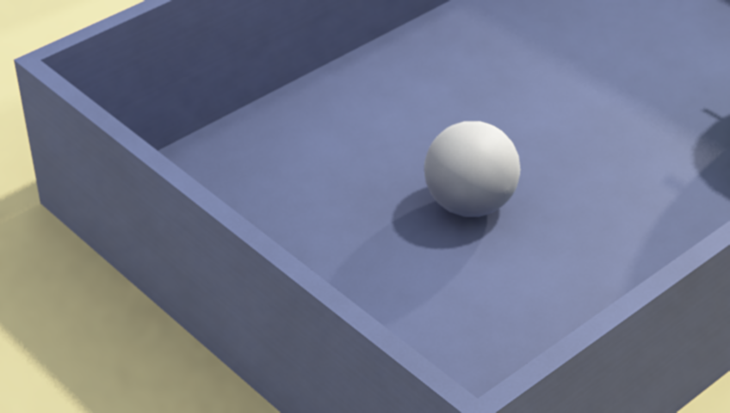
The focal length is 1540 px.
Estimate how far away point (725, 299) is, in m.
0.545
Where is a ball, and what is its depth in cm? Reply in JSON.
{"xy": [472, 169], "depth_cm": 61.9}
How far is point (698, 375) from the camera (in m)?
0.563
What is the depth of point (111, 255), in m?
0.624
